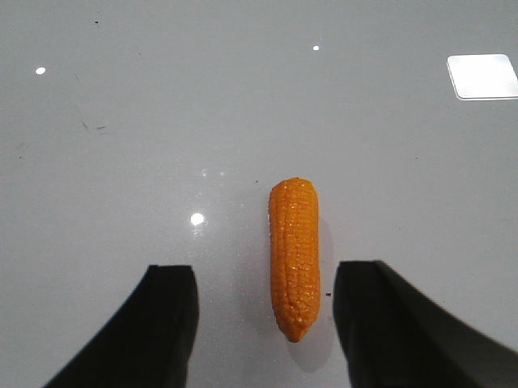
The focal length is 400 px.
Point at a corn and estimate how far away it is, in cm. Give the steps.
Location: (294, 200)
Endpoints: (293, 178), (296, 341)
Apparent span = √((296 - 293)² + (341 - 178)²) = 163 px
True span ≈ 13.2 cm
Depth = focal length · true span / apparent span = 400 · 13.2 / 163 = 32.4 cm
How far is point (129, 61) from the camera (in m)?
0.533
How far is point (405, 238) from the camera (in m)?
0.354
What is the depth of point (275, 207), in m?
0.338
